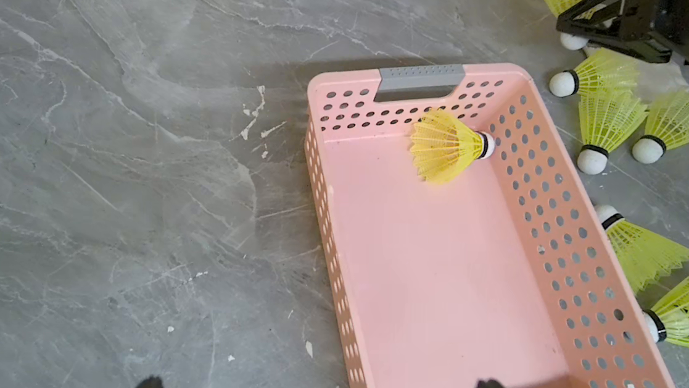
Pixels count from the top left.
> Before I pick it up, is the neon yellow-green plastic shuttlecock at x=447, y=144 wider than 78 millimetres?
No
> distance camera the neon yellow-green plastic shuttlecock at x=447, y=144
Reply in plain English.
It's roughly 383 millimetres from the lens.
